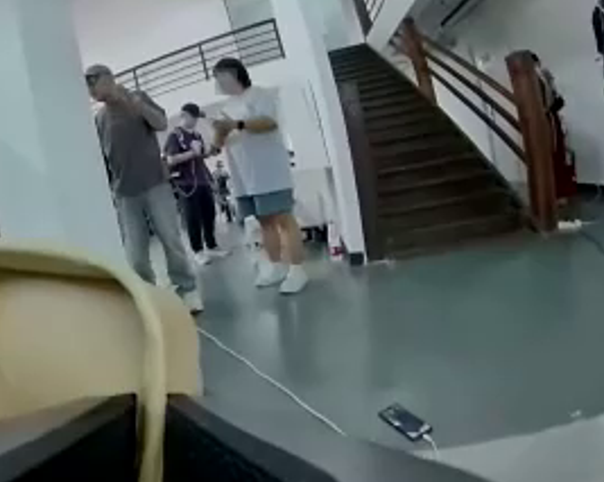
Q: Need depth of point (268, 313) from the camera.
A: 1.913 metres
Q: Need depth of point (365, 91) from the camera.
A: 4.222 metres
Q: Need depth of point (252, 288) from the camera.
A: 2.351 metres
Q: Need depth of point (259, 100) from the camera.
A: 2.055 metres
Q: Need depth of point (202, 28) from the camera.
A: 5.414 metres
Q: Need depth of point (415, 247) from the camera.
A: 2.560 metres
